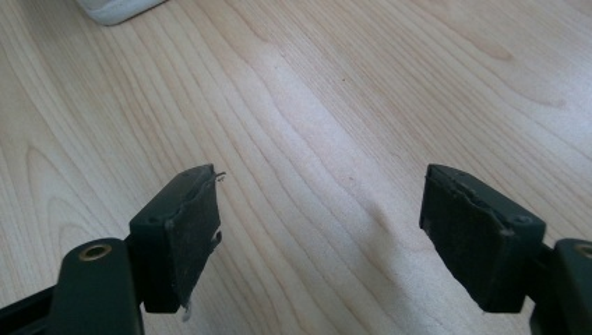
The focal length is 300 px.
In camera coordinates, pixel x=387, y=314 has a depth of 12.6 cm.
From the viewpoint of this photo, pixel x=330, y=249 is 13.4 cm away.
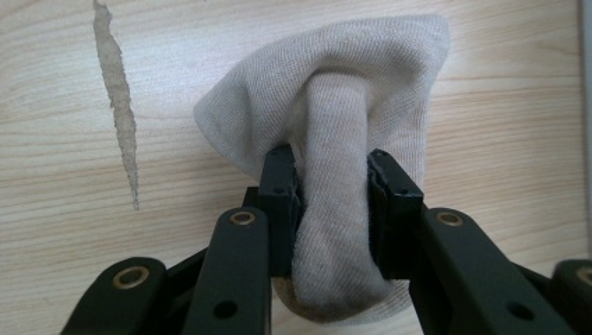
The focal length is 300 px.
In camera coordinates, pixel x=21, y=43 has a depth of 12.1 cm.
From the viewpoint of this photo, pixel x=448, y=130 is 15.0 cm away.
